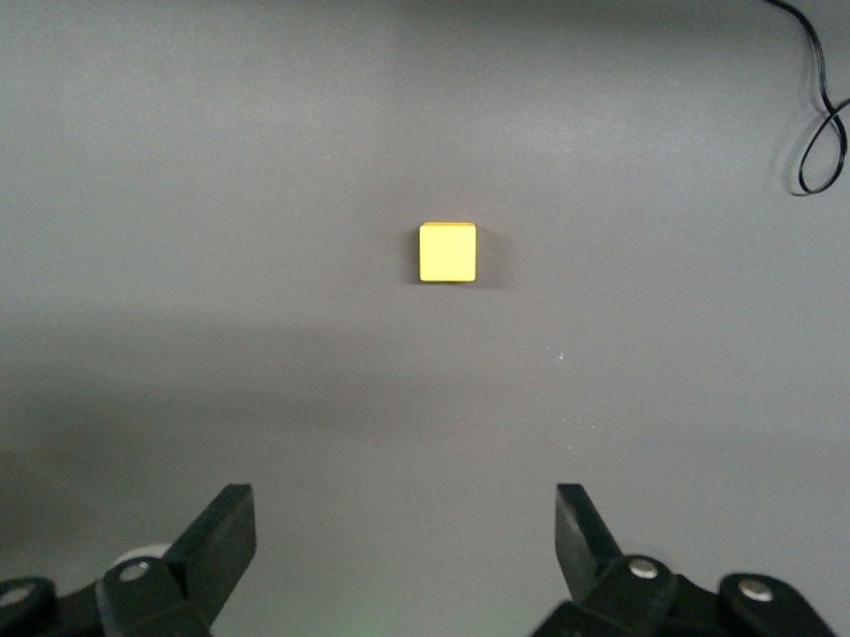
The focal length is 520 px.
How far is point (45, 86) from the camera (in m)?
0.499
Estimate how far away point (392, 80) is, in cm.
48.2
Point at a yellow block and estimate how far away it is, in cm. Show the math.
Location: (446, 242)
Endpoints: (448, 222), (448, 280)
Size in pixels = 280 - 222 = 58 px
Actual size ≈ 5.2 cm
Distance = focal length × actual size / size in pixels = 520 × 5.2 / 58 = 46.6 cm
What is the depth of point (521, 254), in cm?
51.5
